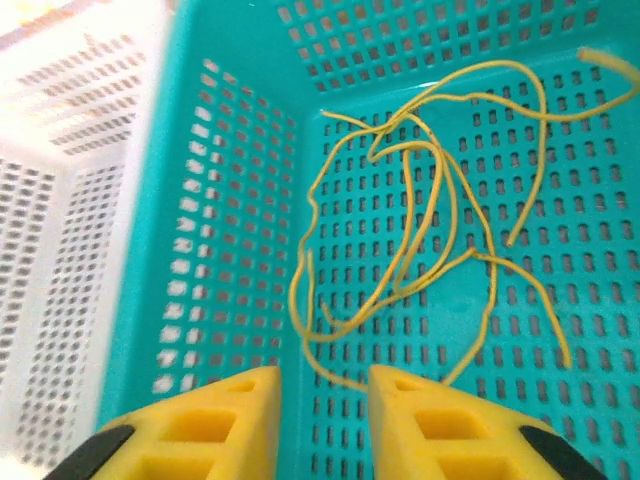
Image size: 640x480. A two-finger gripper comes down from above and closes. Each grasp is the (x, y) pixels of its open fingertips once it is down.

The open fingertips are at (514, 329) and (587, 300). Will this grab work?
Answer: Yes

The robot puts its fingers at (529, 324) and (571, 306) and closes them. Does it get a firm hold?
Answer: Yes

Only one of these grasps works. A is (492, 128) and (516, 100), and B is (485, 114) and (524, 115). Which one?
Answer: A

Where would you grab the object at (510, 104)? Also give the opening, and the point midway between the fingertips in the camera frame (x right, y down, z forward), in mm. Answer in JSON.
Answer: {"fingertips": [[519, 151], [534, 98]], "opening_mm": 34, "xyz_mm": [113, -62, 215]}

